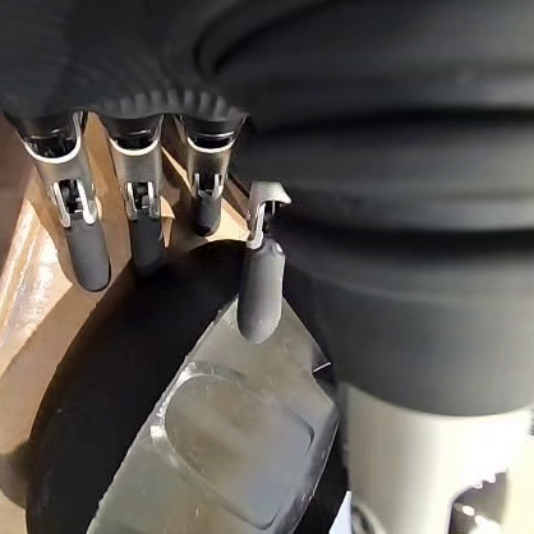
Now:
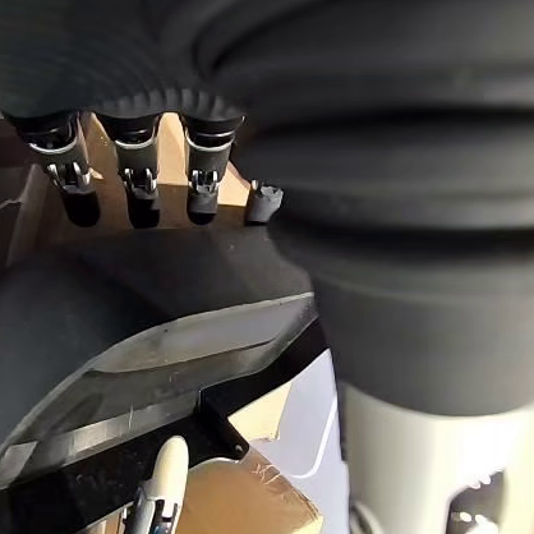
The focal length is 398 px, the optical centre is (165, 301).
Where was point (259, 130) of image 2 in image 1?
on the gripper
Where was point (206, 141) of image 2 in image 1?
on the gripper
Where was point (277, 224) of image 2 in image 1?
on the gripper
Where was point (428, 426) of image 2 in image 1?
on the gripper
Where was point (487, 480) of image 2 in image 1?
on the gripper
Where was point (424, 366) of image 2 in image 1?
on the gripper
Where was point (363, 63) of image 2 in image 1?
on the gripper
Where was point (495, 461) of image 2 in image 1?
on the gripper
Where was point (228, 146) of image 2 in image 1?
on the gripper
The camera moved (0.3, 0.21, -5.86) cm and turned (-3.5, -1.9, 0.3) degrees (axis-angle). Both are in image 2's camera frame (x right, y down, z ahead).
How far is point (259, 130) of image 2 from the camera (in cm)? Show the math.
In image 1: it moves with the camera, so can't triangulate
Depth by eye: about 6.1 cm
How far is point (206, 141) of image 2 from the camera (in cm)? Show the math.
In image 1: it moves with the camera, so can't triangulate
Depth by eye: about 14.0 cm
